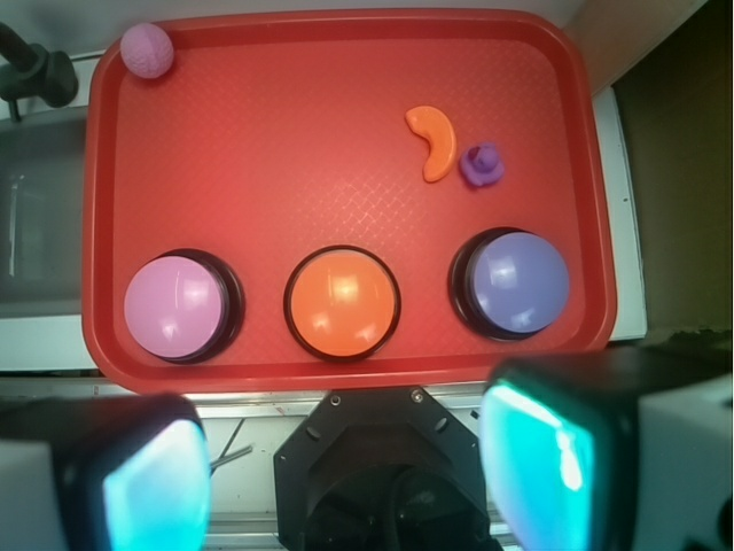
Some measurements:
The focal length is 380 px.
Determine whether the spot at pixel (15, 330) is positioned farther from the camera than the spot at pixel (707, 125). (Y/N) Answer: Y
